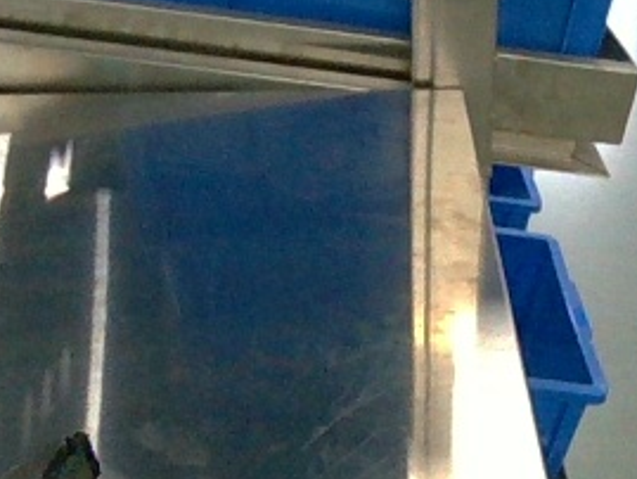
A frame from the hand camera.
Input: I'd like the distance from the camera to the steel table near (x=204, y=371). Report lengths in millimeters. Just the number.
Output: 450
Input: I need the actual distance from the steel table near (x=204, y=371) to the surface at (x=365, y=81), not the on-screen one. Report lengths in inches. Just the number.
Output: 15.2
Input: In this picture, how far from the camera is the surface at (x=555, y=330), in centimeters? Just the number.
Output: 117.9
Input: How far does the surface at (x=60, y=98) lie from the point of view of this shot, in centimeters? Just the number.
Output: 75.8
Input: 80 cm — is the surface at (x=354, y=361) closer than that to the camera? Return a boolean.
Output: True
